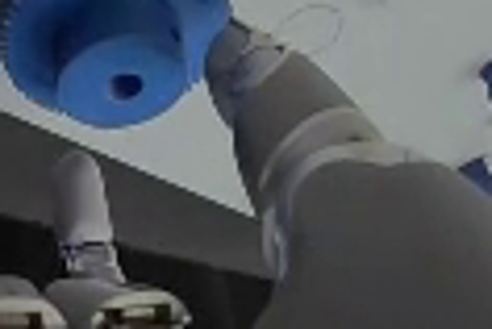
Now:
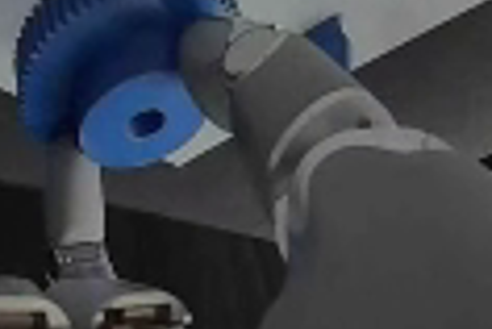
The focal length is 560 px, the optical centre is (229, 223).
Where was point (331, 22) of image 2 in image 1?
[477, 160]
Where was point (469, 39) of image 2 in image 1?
out of view
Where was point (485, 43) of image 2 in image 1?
out of view
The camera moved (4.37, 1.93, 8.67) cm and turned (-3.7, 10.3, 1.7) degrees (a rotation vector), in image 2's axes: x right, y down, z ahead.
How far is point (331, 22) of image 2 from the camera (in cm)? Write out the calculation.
In image 1: (477, 160)
Lens distortion: too large to triangulate
Estimated depth ≈ 24.2 cm
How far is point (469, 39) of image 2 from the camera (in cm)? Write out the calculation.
In image 1: out of view, so can't triangulate
Estimated depth ≈ 33.3 cm
